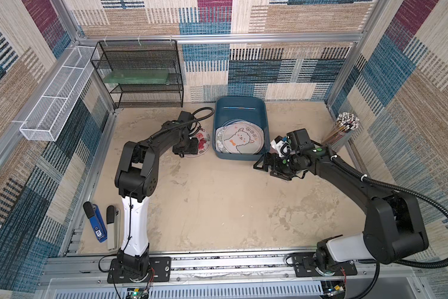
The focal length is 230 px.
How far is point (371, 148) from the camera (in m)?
0.964
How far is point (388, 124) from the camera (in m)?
0.862
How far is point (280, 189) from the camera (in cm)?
92.6
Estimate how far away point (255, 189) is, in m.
0.922
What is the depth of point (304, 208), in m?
0.875
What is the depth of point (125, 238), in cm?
62.8
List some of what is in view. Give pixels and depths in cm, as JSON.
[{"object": "clear cup of pencils", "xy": [346, 122], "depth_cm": 89.9}]
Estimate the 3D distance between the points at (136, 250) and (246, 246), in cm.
37.5
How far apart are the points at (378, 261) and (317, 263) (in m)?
0.323
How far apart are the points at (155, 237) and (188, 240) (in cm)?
12.3
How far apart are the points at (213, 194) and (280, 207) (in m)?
0.265
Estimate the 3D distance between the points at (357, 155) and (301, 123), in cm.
28.7
